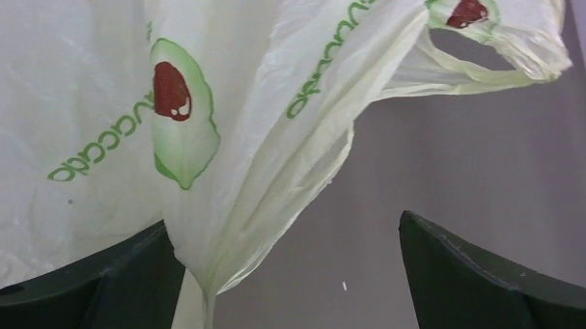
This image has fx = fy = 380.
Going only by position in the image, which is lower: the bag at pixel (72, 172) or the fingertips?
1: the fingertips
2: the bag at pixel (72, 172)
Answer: 1
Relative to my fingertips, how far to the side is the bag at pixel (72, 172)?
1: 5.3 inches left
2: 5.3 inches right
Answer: 1
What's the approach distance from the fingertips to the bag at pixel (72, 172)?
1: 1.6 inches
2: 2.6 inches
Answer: 2
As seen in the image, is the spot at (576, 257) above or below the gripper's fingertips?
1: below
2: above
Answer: 1
